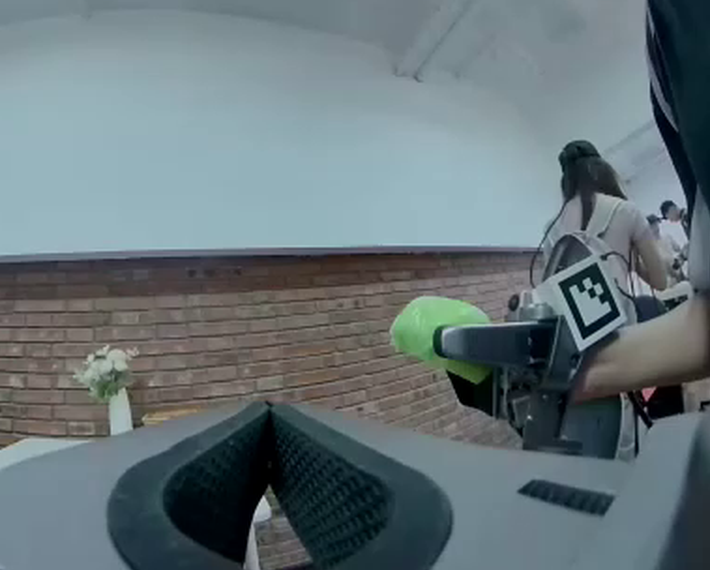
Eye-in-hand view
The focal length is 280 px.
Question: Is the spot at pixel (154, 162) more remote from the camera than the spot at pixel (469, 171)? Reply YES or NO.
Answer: NO.

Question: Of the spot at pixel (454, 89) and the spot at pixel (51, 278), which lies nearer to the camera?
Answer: spot at pixel (51, 278)

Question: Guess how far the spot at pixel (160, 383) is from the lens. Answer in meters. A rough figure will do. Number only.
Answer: 0.8

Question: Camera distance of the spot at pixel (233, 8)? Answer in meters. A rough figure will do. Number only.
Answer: 1.3

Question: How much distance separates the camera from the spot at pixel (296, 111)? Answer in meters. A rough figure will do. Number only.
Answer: 1.3

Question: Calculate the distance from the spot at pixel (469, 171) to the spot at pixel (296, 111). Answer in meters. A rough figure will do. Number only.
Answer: 1.2

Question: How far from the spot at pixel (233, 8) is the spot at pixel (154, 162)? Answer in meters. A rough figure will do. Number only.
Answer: 1.4

